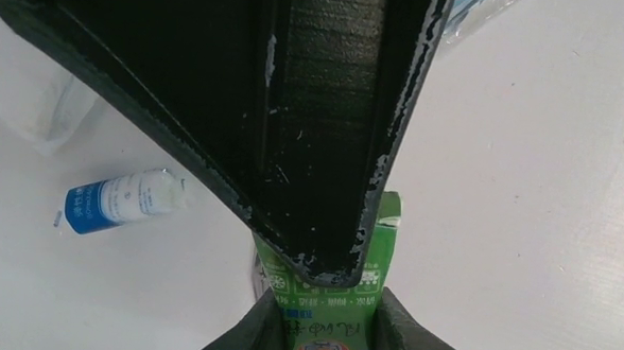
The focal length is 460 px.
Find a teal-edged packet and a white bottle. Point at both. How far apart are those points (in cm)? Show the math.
Teal-edged packet: at (328, 313), depth ≈ 12.1 cm
White bottle: at (106, 204), depth ≈ 31.5 cm
Difference in the image plane ≈ 16.3 cm
Depth difference = 31.5 − 12.1 = 19.4 cm
Distance = √(difference in the image plane² + depth difference²) = √(16.3² + 19.4²) = 25.3 cm
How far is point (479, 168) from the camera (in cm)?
27.7
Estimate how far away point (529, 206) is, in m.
0.276
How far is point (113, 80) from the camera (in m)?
0.068
